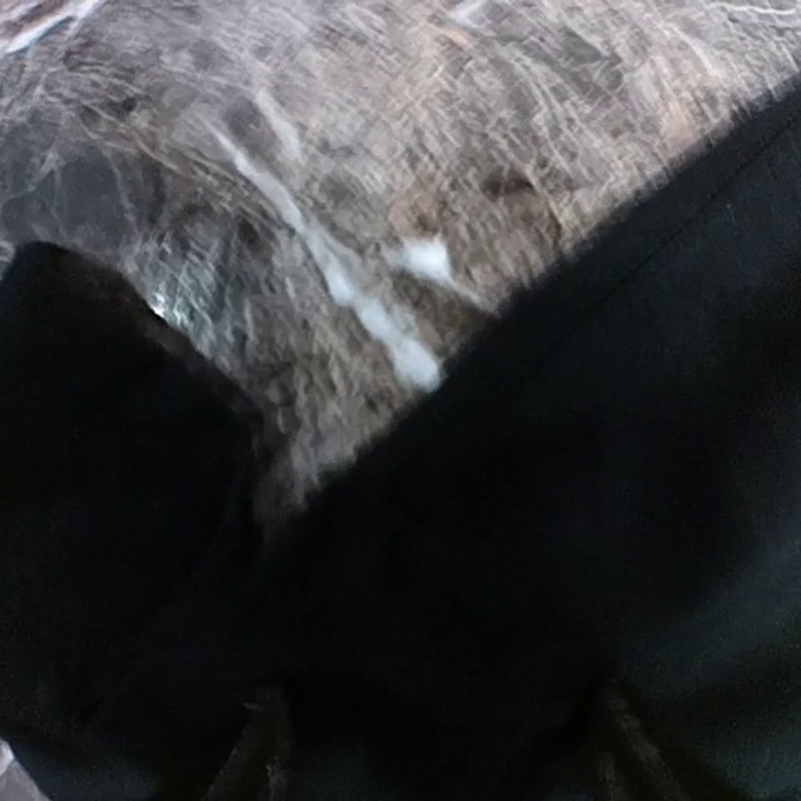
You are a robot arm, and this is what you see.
* **tool tip to the big black cloth at <688, 483> (m):** 0.06
